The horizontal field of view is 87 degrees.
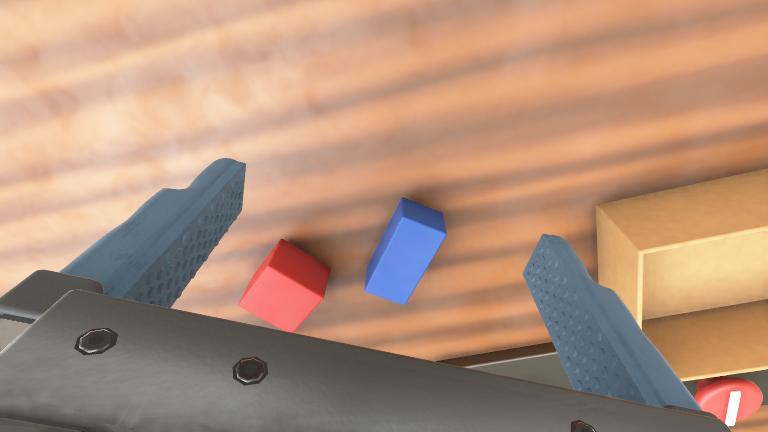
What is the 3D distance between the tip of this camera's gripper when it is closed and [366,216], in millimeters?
120

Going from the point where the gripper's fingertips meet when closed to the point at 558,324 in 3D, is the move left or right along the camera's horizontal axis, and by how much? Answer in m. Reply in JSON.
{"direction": "right", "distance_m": 0.052}

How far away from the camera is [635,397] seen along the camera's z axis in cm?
9.2

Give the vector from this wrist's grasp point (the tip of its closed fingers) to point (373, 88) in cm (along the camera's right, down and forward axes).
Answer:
(-0.9, -7.5, 7.9)

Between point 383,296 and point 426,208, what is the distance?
6.5cm

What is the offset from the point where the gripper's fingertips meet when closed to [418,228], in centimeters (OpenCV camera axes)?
(1.7, 0.5, 8.9)

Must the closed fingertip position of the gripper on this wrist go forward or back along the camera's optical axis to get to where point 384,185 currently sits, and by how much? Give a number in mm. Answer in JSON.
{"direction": "forward", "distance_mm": 107}

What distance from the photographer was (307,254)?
0.285 meters

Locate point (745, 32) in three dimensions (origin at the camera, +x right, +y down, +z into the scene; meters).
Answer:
(0.188, -0.096, 0.211)

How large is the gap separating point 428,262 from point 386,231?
0.036 metres

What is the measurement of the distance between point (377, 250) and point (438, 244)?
0.047m

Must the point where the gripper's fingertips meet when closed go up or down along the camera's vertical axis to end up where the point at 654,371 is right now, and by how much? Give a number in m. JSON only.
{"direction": "down", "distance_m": 0.035}

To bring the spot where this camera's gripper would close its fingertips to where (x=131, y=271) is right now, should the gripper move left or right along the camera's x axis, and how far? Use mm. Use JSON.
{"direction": "left", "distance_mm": 56}

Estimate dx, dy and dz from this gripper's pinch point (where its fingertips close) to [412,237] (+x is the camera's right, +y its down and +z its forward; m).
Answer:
(0.014, 0.011, 0.093)

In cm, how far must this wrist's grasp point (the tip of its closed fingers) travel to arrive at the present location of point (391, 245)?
9.7

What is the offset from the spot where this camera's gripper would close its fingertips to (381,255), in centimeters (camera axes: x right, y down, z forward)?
(-0.5, 2.3, 10.2)

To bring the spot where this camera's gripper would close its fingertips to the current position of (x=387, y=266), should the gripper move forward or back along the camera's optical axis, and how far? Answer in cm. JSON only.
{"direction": "forward", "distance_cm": 10.3}

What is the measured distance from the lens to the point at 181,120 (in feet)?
0.801

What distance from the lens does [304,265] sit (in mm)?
274

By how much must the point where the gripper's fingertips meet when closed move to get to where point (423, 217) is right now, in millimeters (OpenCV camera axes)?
(21, -1, 96)
